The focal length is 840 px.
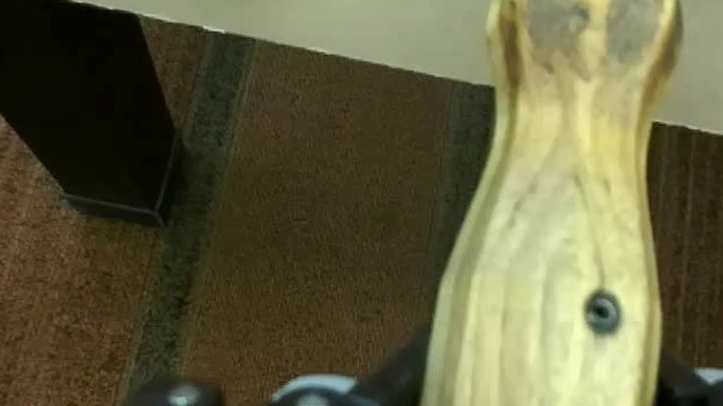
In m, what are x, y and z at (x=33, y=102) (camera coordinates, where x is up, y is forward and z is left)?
(0.082, 0.695, 0.269)

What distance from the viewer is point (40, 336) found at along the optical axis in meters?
0.954

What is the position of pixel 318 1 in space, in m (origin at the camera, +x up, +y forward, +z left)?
(0.094, 0.401, 0.020)

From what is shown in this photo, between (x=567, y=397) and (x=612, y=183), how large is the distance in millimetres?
36

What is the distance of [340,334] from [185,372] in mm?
185

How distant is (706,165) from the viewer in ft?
3.557

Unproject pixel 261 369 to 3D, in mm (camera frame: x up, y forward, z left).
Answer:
(-196, 972, 117)

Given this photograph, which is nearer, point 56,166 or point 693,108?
point 693,108

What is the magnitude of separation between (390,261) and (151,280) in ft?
0.943

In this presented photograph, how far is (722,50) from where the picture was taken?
380 millimetres

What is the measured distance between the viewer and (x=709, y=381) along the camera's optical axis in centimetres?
12.7

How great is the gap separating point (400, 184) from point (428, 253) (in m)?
0.094

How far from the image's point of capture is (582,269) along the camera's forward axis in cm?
13.1

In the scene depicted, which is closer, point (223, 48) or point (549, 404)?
point (549, 404)

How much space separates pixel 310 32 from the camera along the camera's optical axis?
1.404 feet

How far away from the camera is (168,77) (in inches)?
42.05

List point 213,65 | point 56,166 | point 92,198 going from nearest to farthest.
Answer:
point 56,166 < point 92,198 < point 213,65

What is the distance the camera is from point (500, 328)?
129 mm

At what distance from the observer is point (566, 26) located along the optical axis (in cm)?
14.7

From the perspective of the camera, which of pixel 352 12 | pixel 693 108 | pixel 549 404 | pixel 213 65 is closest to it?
pixel 549 404

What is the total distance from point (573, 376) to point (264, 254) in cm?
90.1

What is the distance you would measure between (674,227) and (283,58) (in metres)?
0.539

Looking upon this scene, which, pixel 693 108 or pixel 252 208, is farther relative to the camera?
pixel 252 208
